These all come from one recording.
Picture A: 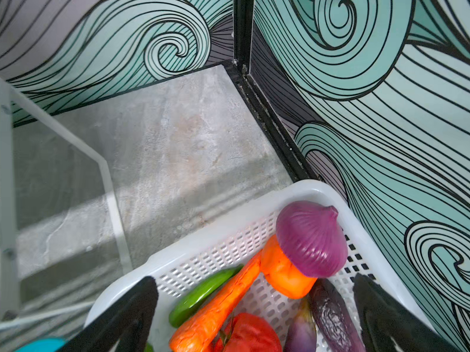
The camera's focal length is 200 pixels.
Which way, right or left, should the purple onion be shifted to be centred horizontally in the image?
left
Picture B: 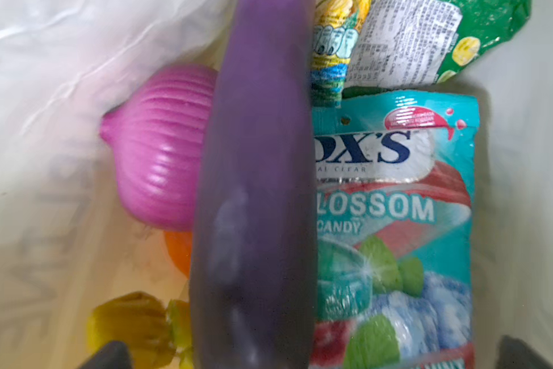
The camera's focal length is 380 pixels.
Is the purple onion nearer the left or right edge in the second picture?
left
